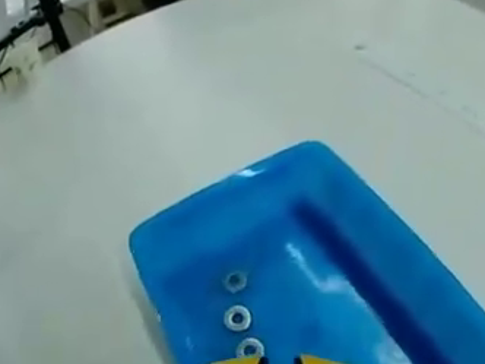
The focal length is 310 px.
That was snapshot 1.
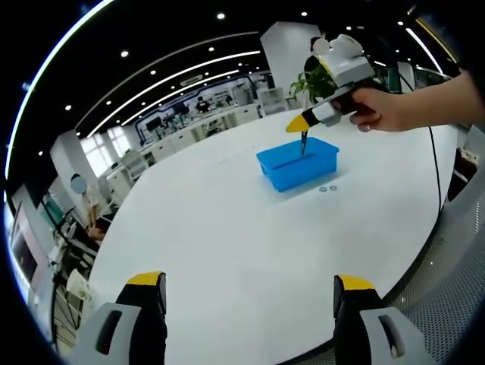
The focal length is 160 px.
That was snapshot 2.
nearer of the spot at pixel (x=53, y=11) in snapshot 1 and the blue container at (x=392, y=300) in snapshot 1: the blue container at (x=392, y=300) in snapshot 1
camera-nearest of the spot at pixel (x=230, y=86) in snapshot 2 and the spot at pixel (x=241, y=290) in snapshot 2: the spot at pixel (x=241, y=290) in snapshot 2
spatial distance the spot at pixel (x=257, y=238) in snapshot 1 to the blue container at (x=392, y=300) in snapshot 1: 9.2 cm
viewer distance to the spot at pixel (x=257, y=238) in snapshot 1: 19.6 cm
